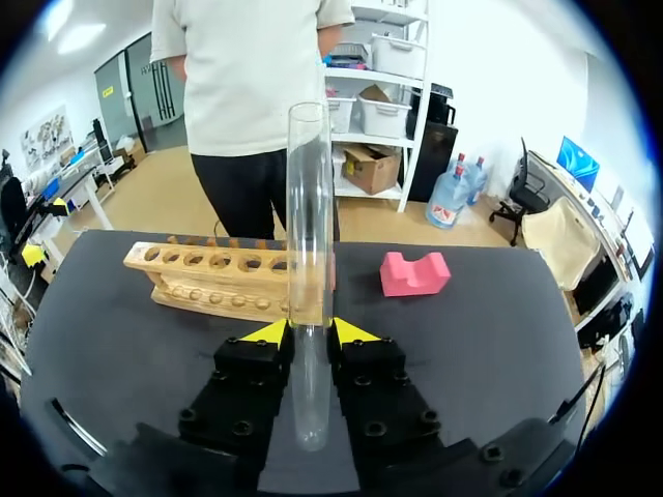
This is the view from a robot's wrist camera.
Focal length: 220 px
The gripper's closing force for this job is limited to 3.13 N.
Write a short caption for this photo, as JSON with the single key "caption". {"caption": "A robot gripper holds a clear tube upright over a dark table while a person stands on the far side."}
Tell which is farther away: the tube seen at column 309, row 207 or the point at column 469, row 335. point at column 469, row 335
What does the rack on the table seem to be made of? Light-coloured wood
Determine whether the pink block seen at column 414, row 272 or the point at column 143, row 201 is closer to the camera. pink block seen at column 414, row 272
In the actual world, the point at column 445, row 169 is how far from the point at column 204, row 359 (millimeters)? Leave out the unit. 1822
Using depth, how far is the tube seen at column 309, row 207 from the pink block seen at column 414, row 272 (millimeters)? Leave out the unit. 209
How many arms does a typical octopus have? A typical octopus has eight arms.
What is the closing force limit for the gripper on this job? The gripper's closing force is limited to 3.13 N.
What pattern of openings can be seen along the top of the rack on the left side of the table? The top of the rack has a row of round holes.
